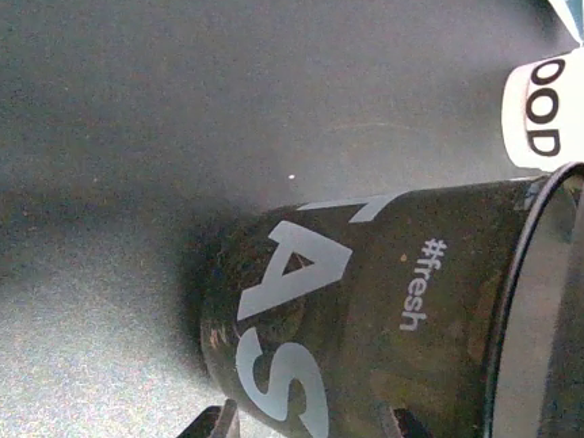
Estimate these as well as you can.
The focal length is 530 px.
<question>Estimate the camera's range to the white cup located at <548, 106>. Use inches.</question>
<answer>11.2 inches</answer>
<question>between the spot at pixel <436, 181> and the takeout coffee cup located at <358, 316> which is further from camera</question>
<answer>the spot at pixel <436, 181></answer>
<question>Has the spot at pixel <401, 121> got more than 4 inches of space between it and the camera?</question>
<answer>yes</answer>
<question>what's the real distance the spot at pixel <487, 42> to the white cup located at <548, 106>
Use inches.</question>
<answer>1.9 inches</answer>
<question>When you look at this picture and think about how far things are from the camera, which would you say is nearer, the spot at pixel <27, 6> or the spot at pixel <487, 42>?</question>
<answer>the spot at pixel <27, 6></answer>
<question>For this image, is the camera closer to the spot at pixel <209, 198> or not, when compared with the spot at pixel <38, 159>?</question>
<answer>no</answer>
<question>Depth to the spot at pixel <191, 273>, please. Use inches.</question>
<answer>6.0 inches</answer>
